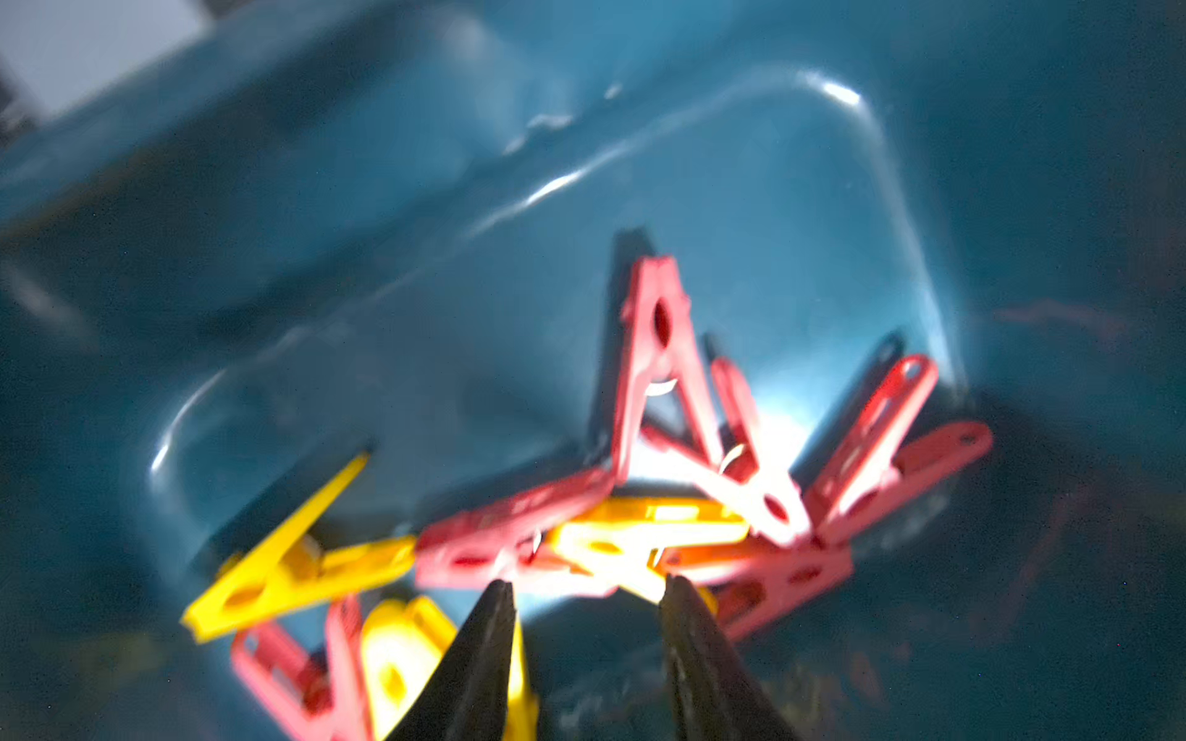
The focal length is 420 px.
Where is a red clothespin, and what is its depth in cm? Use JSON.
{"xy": [327, 711], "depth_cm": 11.4}
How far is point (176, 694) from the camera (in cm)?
10.6
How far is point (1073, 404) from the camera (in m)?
0.099
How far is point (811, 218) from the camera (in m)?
0.115
